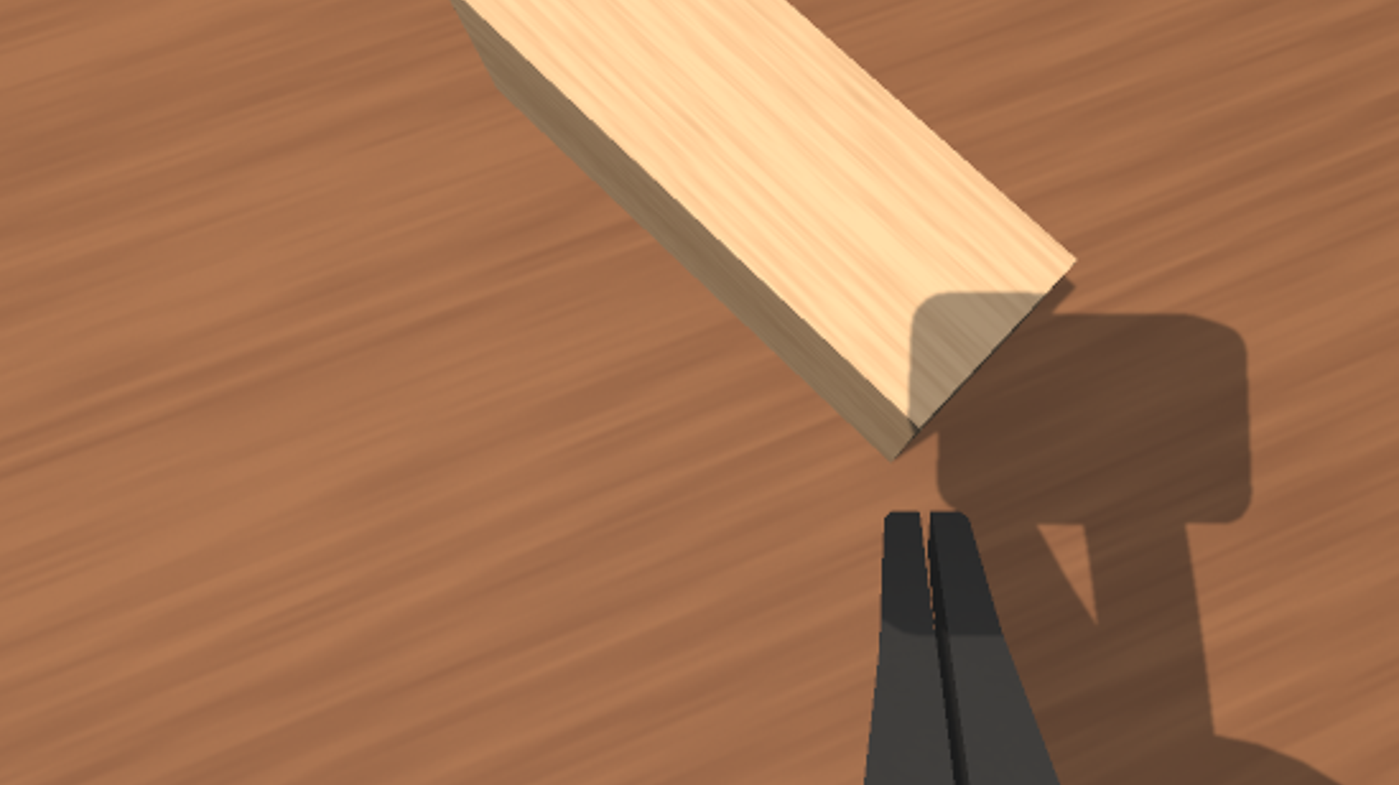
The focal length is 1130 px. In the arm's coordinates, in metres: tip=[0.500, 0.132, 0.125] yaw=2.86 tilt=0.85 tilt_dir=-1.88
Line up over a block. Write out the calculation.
Block: at (750, 146)
Where the gripper would land, going straight down: (859, 562)
Offset right in the picture: about -0.018 m
Offset up in the picture: about 0.054 m
Picture right, in the arm's axes = (cos(yaw), sin(yaw)) = (cos(2.86), sin(2.86)) = (-0.961, 0.278)
Picture up, in the arm's axes = (-sin(yaw), cos(yaw)) = (-0.278, -0.961)
Move = offset right * picture right + offset up * picture up = -0.018 * (-0.961, 0.278) + 0.054 * (-0.278, -0.961) = (0.002, -0.057) m
New position = tip + move = (0.500, 0.132) + (0.002, -0.057) = (0.502, 0.075) m
Length of the move = sqrt(0.002^2 + (-0.057)^2) = 0.057 m
Lined up already (within 0.02 m)? 0.057 >= 0.02, so no
